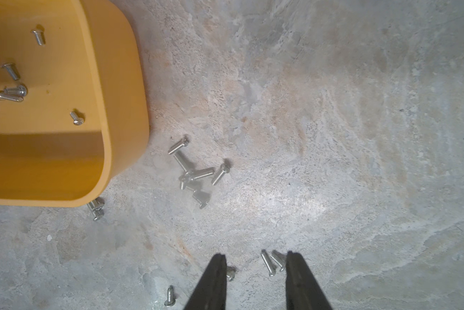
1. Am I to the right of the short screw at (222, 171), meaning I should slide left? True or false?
True.
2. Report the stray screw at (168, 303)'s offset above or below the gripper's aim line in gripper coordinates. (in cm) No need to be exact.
down: 20
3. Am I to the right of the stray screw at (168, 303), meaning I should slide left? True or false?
True.
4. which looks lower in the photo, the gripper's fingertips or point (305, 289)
Point (305, 289).
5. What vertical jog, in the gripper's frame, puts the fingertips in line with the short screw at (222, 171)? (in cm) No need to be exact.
down: 4
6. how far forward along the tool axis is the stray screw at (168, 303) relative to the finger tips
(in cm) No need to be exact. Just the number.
9
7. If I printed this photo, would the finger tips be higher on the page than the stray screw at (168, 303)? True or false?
True.
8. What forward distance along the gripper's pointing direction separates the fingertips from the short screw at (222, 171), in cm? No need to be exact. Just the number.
12
